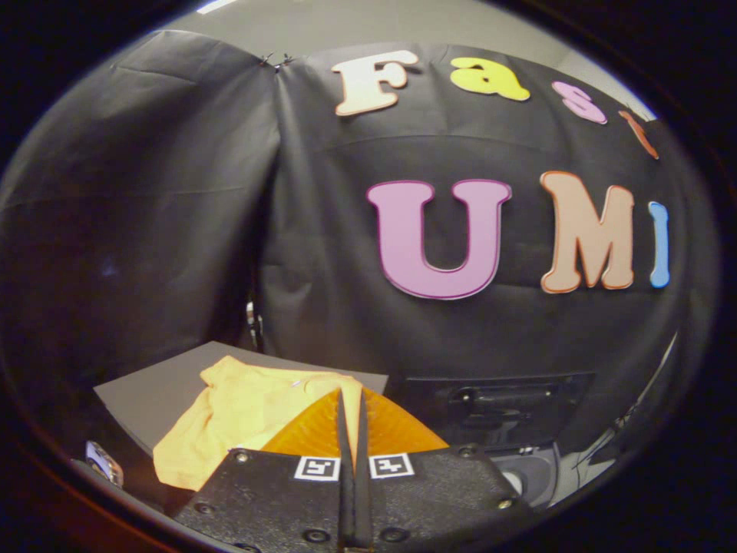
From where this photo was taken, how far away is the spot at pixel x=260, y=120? Roughly 0.508 metres from the viewpoint.
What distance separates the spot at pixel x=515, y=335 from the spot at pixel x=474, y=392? I get 0.252 metres.
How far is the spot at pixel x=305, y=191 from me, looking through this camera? Looks like 0.587 metres.
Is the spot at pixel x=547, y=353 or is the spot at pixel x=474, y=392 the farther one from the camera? The spot at pixel x=547, y=353.
